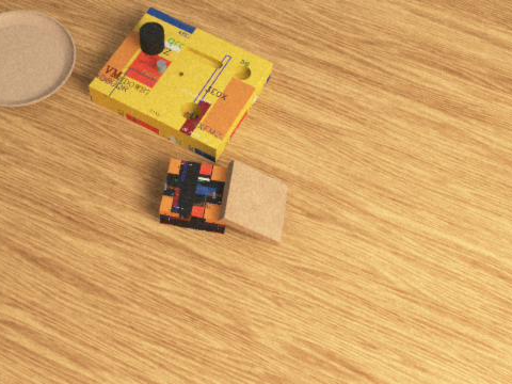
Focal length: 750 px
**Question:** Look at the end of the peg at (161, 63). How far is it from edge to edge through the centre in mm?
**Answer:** 11 mm

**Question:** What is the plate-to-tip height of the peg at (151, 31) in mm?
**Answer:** 26 mm

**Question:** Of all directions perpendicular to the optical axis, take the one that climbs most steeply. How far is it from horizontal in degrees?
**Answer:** 28 degrees

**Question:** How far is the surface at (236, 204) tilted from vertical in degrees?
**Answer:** 59 degrees

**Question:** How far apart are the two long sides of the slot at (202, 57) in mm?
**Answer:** 12 mm

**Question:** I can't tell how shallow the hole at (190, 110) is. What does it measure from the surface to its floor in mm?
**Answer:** 23 mm

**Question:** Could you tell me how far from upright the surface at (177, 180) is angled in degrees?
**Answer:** 90 degrees

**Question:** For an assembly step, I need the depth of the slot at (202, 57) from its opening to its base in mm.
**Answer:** 8 mm

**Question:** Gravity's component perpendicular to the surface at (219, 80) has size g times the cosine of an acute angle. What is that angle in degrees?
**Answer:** 0 degrees

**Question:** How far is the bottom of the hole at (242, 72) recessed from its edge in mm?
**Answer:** 13 mm

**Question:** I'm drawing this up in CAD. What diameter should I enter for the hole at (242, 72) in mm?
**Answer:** 21 mm

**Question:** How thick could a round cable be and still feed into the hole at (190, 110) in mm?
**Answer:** 24 mm

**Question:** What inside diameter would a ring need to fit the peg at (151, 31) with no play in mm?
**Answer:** 29 mm

